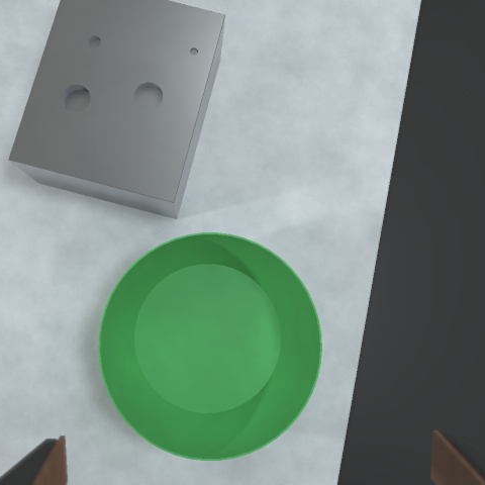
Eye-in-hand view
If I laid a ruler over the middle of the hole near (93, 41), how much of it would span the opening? About 1.1 centimeters
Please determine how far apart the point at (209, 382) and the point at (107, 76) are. About 28.9 centimeters
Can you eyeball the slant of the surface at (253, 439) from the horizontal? About 80°
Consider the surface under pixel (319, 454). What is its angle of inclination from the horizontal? About 0°
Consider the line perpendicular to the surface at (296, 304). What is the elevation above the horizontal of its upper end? About 15°
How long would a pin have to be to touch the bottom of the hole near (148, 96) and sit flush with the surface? About 0.7 centimeters
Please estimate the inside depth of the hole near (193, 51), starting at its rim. About 0.3 centimeters
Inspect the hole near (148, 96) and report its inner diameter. About 2.5 centimeters
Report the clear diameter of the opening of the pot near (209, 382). About 17.7 centimeters
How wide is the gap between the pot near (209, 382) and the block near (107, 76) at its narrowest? About 2.8 centimeters
